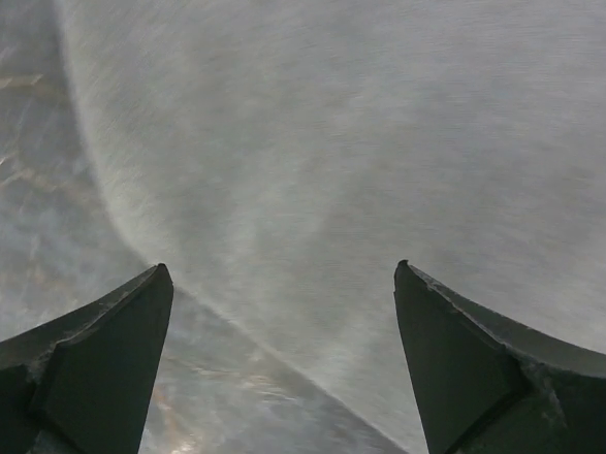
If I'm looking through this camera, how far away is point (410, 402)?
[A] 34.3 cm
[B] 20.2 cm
B

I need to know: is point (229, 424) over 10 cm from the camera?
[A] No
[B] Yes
B

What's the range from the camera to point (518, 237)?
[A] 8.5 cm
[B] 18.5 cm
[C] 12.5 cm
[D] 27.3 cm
B

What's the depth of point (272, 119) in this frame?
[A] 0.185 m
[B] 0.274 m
A

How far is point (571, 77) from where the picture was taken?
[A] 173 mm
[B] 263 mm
A

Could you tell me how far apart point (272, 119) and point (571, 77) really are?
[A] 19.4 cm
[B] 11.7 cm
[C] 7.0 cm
B

